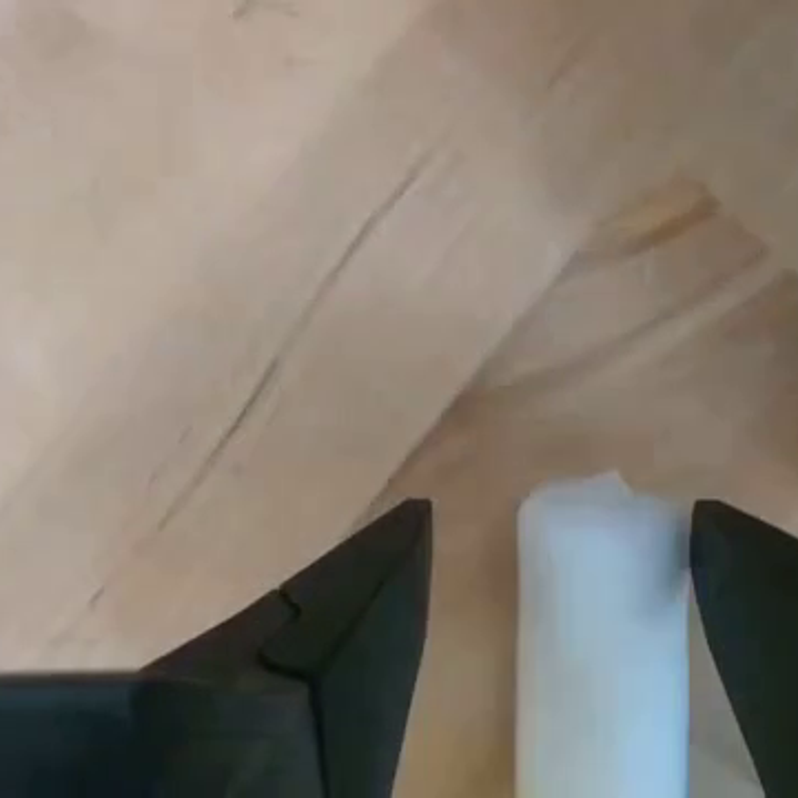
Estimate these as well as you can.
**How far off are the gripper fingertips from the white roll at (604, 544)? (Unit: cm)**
about 1.1 cm

